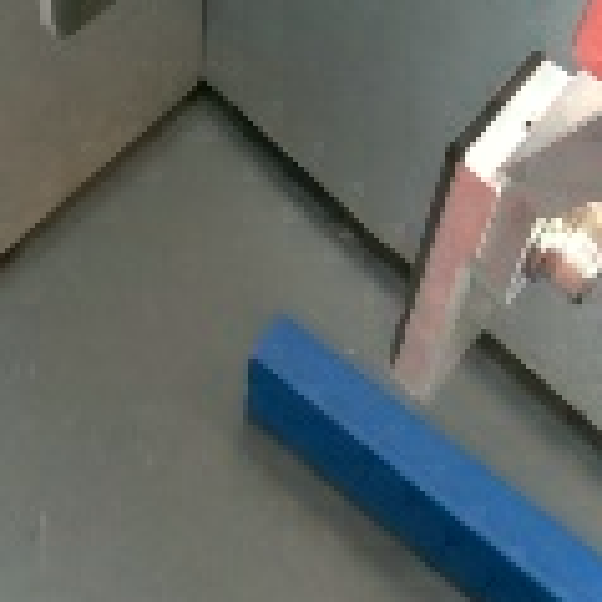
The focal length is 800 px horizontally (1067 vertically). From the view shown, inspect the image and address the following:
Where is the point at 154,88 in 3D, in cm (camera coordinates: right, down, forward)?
(-7.3, -8.0, 39.0)

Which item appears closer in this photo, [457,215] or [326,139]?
[457,215]

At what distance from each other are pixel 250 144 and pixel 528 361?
0.506 feet

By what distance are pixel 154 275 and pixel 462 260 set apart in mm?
254

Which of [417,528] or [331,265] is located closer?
[417,528]

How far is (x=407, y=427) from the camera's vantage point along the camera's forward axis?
29.7 cm

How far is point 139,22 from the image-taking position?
38.2cm

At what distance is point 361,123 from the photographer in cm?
37.5

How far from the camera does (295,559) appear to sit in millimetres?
303

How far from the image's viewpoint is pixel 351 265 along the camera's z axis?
0.37 metres

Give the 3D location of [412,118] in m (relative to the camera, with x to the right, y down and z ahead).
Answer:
(0.049, -0.061, 0.367)

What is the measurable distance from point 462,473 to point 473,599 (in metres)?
0.04

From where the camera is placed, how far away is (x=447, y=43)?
14.26 inches

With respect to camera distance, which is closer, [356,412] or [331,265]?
[356,412]

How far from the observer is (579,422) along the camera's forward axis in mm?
349

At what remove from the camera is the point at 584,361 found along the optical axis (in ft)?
1.11

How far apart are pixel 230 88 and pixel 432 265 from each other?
29.5cm

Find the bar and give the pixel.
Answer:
(447, 503)
